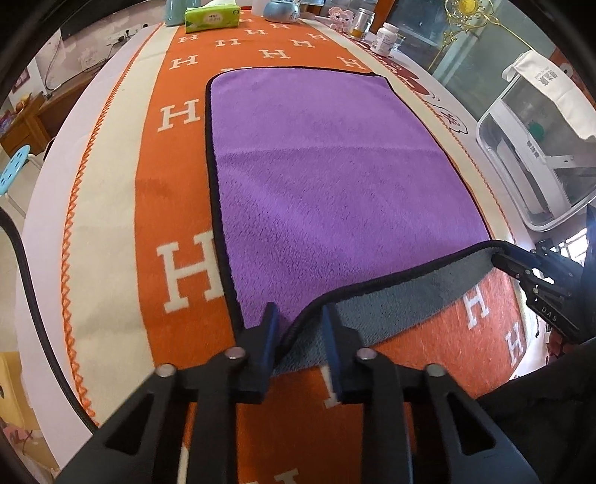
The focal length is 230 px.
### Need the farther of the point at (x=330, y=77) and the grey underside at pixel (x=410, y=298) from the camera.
The point at (x=330, y=77).

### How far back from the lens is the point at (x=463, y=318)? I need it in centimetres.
16.4 cm.

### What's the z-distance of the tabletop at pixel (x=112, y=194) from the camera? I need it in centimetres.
14.2 cm.

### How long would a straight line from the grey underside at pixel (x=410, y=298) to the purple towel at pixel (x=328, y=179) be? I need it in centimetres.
11.2 cm.

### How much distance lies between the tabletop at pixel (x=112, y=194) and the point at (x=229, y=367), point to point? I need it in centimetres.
17.6 cm.

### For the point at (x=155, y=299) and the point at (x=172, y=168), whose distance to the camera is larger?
The point at (x=172, y=168).

